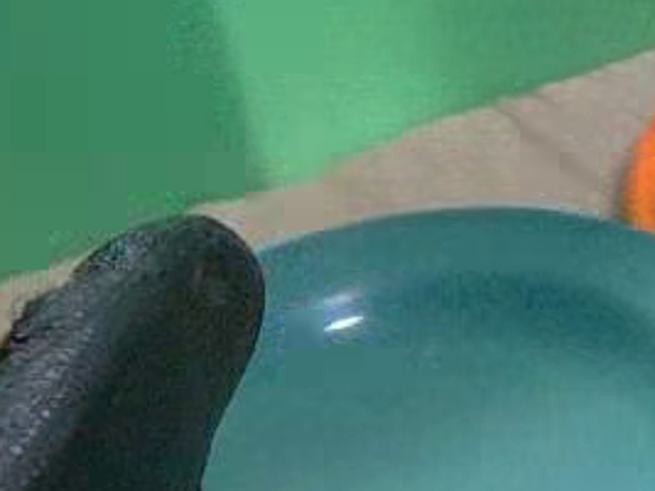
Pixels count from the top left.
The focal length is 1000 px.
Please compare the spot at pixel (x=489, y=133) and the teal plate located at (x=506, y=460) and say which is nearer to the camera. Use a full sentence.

Looking at the spot at pixel (x=489, y=133) and the teal plate located at (x=506, y=460), the camera sits closer to the teal plate located at (x=506, y=460).

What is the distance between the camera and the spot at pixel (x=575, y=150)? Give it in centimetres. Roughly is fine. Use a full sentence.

The camera sees the spot at pixel (x=575, y=150) at a depth of 47cm.

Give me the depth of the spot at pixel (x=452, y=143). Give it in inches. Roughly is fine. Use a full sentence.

Along the camera's viewing axis, the spot at pixel (x=452, y=143) is 20in out.

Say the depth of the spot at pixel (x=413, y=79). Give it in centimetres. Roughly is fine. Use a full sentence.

The spot at pixel (x=413, y=79) lies at roughly 50cm from the camera.

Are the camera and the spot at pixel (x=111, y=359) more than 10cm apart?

No.

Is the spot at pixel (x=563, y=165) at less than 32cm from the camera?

No.

